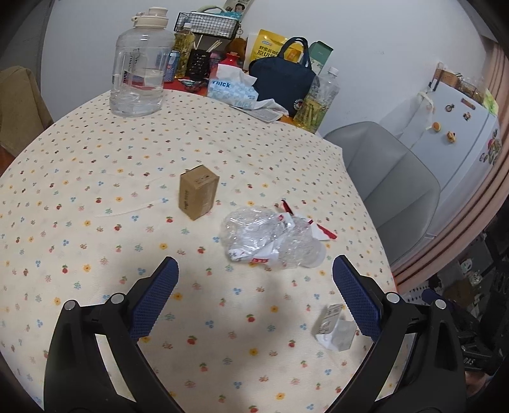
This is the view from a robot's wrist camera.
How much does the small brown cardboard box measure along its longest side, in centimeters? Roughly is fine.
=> 6
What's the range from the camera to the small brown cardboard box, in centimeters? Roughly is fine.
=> 18
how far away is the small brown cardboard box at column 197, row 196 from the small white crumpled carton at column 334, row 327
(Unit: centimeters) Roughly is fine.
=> 19
